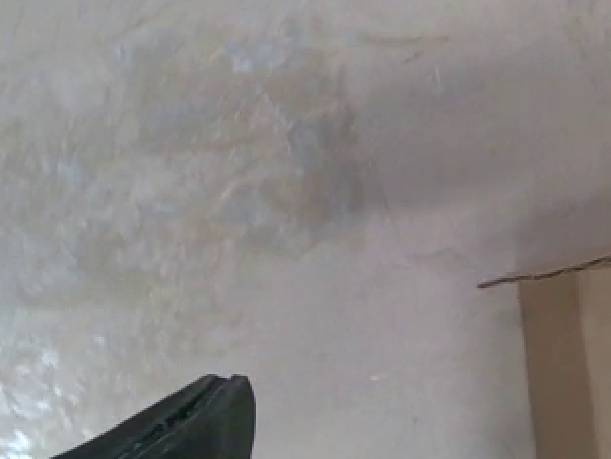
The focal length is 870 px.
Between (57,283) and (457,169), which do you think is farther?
(457,169)

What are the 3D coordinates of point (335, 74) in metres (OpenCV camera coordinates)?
(0.012, -0.055, 0.316)

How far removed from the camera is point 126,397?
0.972ft

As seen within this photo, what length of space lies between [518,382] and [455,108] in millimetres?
105

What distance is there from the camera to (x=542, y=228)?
0.322 metres

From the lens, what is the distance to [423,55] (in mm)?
321

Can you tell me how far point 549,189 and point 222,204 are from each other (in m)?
0.121

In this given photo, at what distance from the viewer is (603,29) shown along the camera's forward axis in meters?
0.334

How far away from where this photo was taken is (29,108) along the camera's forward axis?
0.299 metres

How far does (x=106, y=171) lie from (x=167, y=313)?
0.163ft

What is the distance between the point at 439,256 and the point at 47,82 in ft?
0.462

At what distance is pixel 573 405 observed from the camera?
0.285 m

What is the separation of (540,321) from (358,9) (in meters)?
0.130

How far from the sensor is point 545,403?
0.305 m

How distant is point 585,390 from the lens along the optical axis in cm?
27.7

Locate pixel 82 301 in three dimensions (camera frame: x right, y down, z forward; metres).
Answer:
(-0.068, 0.023, 0.297)

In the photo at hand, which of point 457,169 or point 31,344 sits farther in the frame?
point 457,169

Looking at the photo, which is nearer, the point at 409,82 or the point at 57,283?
the point at 57,283

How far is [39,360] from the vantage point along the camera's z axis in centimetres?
29.4

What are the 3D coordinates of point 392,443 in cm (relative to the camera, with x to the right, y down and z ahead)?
(3.2, 7.6, 30.8)

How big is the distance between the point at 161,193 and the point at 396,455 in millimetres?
120
